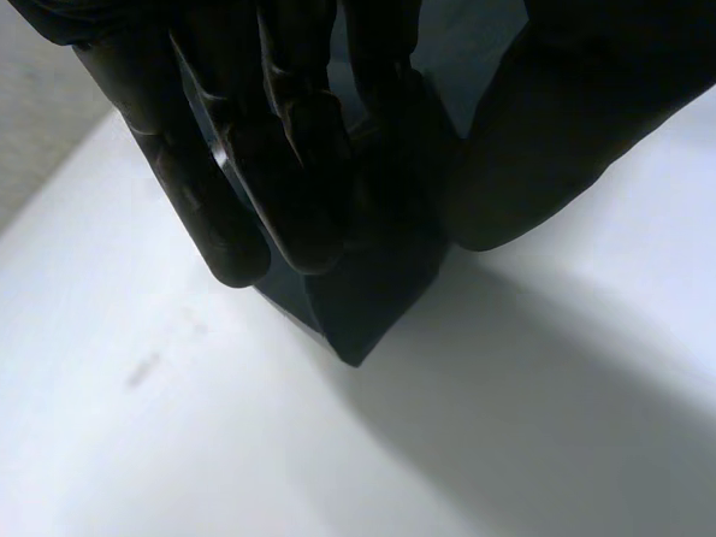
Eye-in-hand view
Distance of the spot at (509, 376) from the lens? Answer: 10 in
Tell me the distance between the spot at (509, 376) and the spot at (673, 424). Answer: 3 in
Depth of the spot at (632, 266) from the viewer? Answer: 10 in
Order the spot at (673, 424) and the spot at (23, 139) by distance to the camera: which is closest? Answer: the spot at (673, 424)
need distance the spot at (349, 501) to the spot at (597, 353) Answer: 6 in
How far off is the spot at (349, 501) from whoever took this picture? Answer: 10 in
Please report the distance between the lens and the spot at (597, 353). Answer: 9 in
